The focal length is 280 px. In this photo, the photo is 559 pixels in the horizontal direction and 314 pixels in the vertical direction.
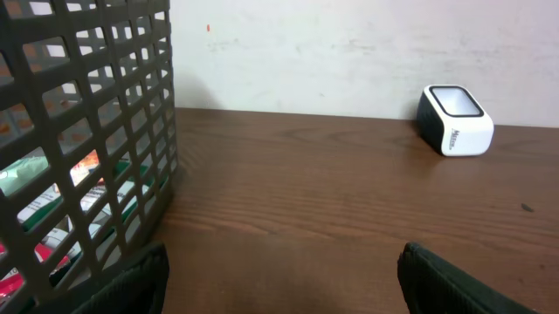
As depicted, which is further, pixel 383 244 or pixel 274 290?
pixel 383 244

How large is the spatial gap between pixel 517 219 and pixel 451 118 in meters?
0.177

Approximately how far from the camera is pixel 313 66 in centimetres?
56.5

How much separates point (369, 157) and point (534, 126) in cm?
41.3

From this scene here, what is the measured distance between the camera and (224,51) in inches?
22.26

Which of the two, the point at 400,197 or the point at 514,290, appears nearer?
the point at 514,290

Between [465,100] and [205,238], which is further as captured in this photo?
[465,100]

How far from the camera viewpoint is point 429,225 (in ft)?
1.104

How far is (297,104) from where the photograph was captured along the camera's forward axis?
60.8 cm

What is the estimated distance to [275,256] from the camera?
29.3cm

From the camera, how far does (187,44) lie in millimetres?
564

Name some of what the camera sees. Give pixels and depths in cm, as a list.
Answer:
- basket (96,113): 18.1 cm
- scanner (454,122): 45.1 cm

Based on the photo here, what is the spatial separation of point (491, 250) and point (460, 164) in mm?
185

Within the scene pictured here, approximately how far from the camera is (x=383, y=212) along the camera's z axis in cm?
35.4

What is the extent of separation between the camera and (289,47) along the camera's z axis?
550mm

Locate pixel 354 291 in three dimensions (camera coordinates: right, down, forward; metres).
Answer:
(0.067, 0.125, 0.261)

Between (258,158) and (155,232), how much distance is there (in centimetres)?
19.2

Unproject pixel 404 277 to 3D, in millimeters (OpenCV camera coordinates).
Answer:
(40, 39, 92)
